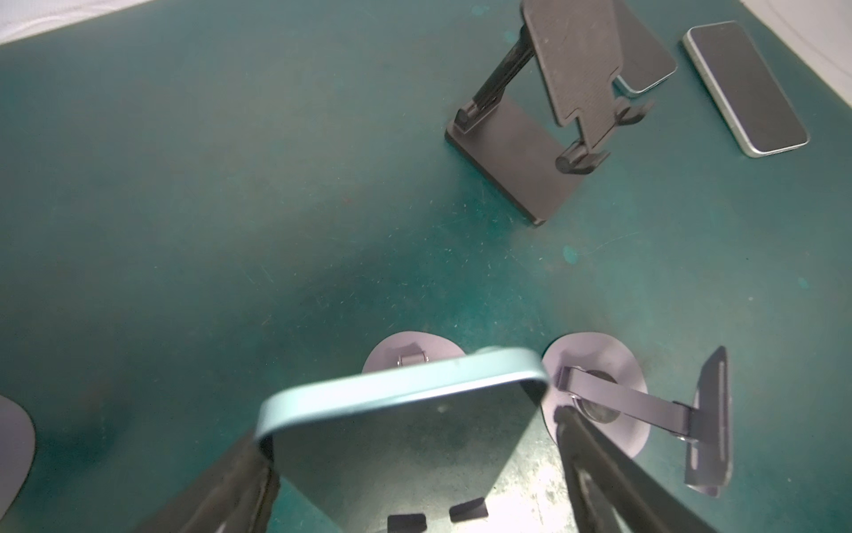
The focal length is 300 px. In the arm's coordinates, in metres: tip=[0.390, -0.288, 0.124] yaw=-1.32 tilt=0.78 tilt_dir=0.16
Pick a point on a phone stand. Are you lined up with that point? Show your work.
Phone stand: at (405, 353)
Where the gripper would land if lowered vertically: (417, 428)
Error right in the picture: about 0.001 m
Error up in the picture: about 0.023 m
Picture right, in the arm's axes = (cos(yaw), sin(yaw)) = (cos(-1.32), sin(-1.32)) = (0.248, -0.969)
Picture up, in the arm's axes = (-sin(yaw), cos(yaw)) = (0.969, 0.248)
Move = error right * picture right + error up * picture up = 0.001 * (0.248, -0.969) + 0.023 * (0.969, 0.248) = (0.023, 0.005) m
Target = tip + move = (0.390, -0.288) + (0.023, 0.005) = (0.413, -0.283) m
Distance to move = sqrt(0.023^2 + 0.005^2) = 0.024 m
Lined up (within 0.02 m)? 0.024 >= 0.02, so no
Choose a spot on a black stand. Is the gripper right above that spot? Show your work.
Black stand: at (530, 152)
Where the gripper would land if lowered vertically: (417, 428)
Error right in the picture: about 0.109 m
Error up in the picture: about 0.179 m
Picture right, in the arm's axes = (cos(yaw), sin(yaw)) = (cos(-1.32), sin(-1.32)) = (0.248, -0.969)
Picture up, in the arm's axes = (-sin(yaw), cos(yaw)) = (0.969, 0.248)
Move = error right * picture right + error up * picture up = 0.109 * (0.248, -0.969) + 0.179 * (0.969, 0.248) = (0.200, -0.061) m
Target = tip + move = (0.390, -0.288) + (0.200, -0.061) = (0.590, -0.349) m
Distance to move = sqrt(0.200^2 + (-0.061)^2) = 0.209 m
Lined up (within 0.02 m)? 0.209 >= 0.02, so no
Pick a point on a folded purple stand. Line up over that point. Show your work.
Folded purple stand: at (595, 401)
Where the gripper would land if lowered vertically: (417, 428)
Error right in the picture: about 0.124 m
Error up in the picture: about -0.006 m (measured parallel to the ground, though from here the point appears above the landing spot)
Picture right, in the arm's axes = (cos(yaw), sin(yaw)) = (cos(-1.32), sin(-1.32)) = (0.248, -0.969)
Picture up, in the arm's axes = (-sin(yaw), cos(yaw)) = (0.969, 0.248)
Move = error right * picture right + error up * picture up = 0.124 * (0.248, -0.969) + (-0.006) * (0.969, 0.248) = (0.025, -0.122) m
Target = tip + move = (0.390, -0.288) + (0.025, -0.122) = (0.415, -0.410) m
Distance to move = sqrt(0.025^2 + (-0.122)^2) = 0.125 m
Already lined up (within 0.02 m)? 0.125 >= 0.02, so no
